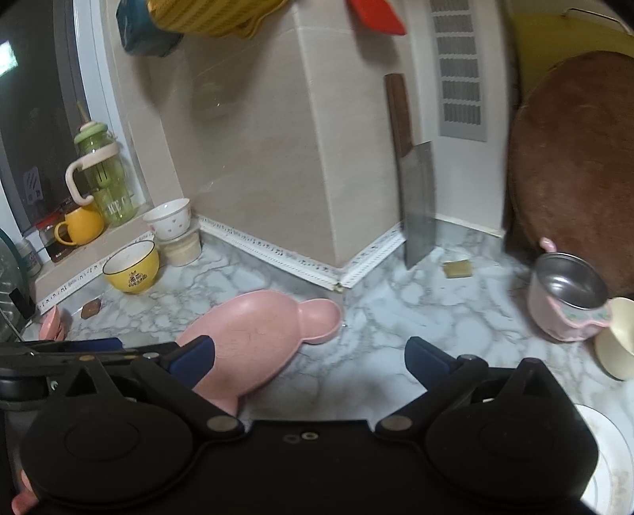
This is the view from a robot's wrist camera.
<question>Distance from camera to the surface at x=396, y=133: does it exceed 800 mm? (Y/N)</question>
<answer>N</answer>
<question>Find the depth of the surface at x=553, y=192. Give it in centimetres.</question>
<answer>That's 30.6 cm.</answer>
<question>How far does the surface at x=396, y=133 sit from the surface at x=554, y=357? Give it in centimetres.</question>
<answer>Approximately 36.6 cm.</answer>
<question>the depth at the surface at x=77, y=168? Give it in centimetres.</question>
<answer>The camera is 46.1 cm from the surface at x=77, y=168.</answer>
